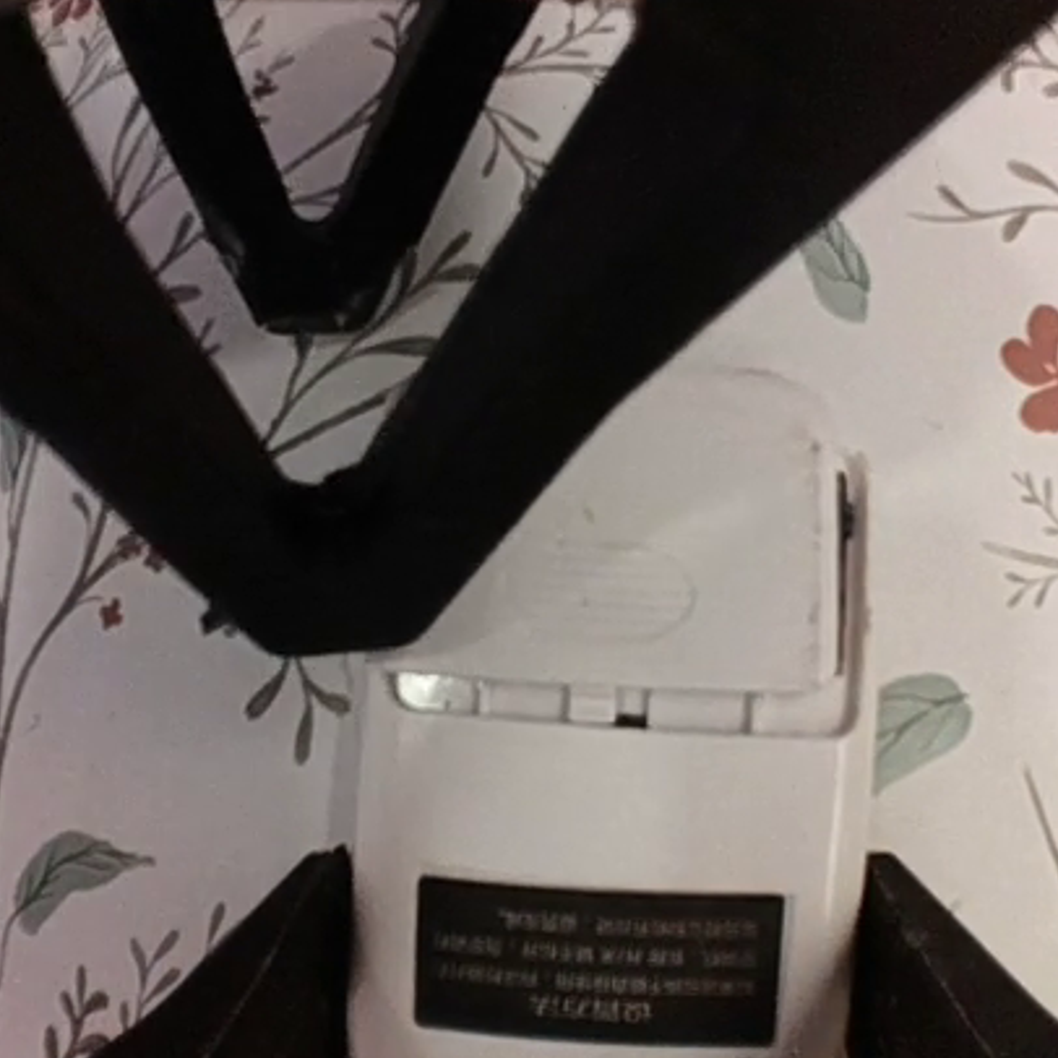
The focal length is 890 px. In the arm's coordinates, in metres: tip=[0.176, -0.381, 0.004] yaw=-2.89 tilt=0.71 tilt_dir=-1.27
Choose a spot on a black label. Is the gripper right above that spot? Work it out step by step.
Black label: pixel (595, 968)
Going straight down, the gripper lands at: (600, 898)
Gap right in the picture ≈ 0.000 m
Gap up in the picture ≈ -0.003 m
Picture right, in the arm's axes = (cos(yaw), sin(yaw)) = (cos(-2.89), sin(-2.89)) = (-0.969, -0.249)
Picture up, in the arm's axes = (-sin(yaw), cos(yaw)) = (0.249, -0.969)
Move = gap right × picture right + gap up × picture up = 0.000 × (-0.969, -0.249) + (-0.003) × (0.249, -0.969) = (-0.001, 0.003) m
New position = tip + move = (0.176, -0.381) + (-0.001, 0.003) = (0.175, -0.378) m
Length of the move = √((-0.001)² + 0.003²) = 0.003 m
Lined up (within 0.02 m)? 0.003 < 0.02, so yes
